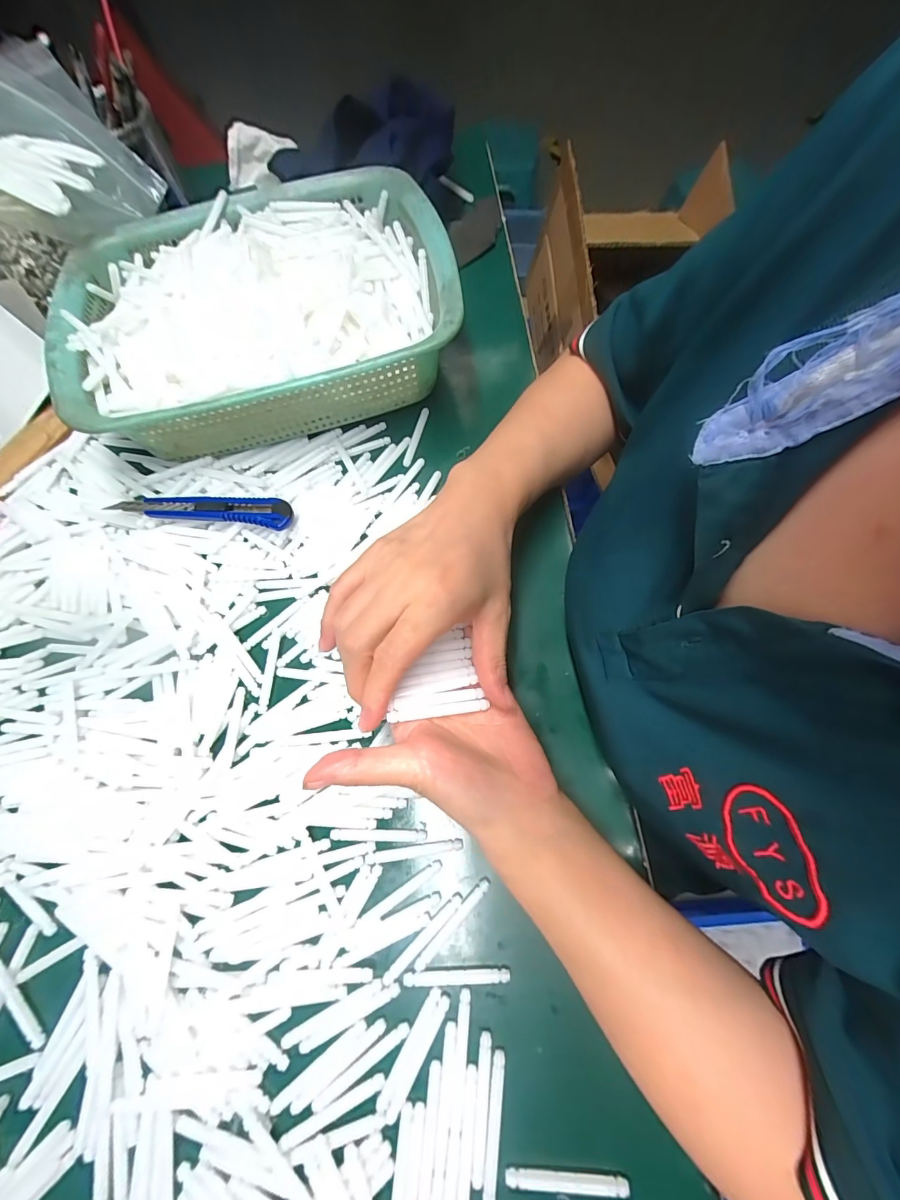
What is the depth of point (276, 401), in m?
0.313
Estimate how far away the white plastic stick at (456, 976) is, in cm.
23.9
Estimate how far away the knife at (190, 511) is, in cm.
32.5
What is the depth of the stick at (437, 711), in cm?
24.0
